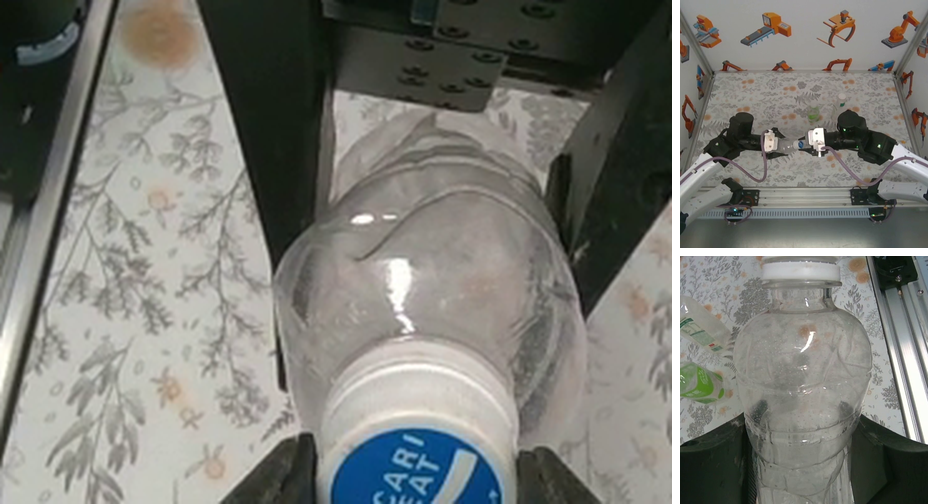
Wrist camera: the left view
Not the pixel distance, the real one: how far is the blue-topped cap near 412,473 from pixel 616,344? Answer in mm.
437 mm
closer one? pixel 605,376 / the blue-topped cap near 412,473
the blue-topped cap near 412,473
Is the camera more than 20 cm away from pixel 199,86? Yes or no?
yes
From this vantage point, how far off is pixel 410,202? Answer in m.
0.187 m
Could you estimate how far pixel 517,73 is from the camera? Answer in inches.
9.0 in
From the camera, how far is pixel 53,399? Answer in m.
0.441 m
